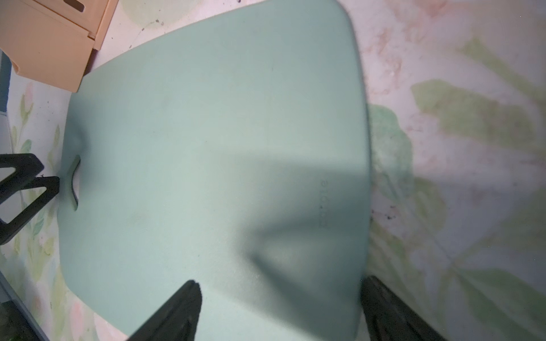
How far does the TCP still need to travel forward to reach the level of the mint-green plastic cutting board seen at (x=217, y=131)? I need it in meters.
About 0.062 m.
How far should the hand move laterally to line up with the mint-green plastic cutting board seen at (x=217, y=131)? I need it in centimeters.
It comes to 4.3 cm left.
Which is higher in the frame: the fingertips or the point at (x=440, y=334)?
The fingertips are higher in the frame.
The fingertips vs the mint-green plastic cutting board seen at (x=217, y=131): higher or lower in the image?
In the image, the fingertips appear lower than the mint-green plastic cutting board seen at (x=217, y=131).
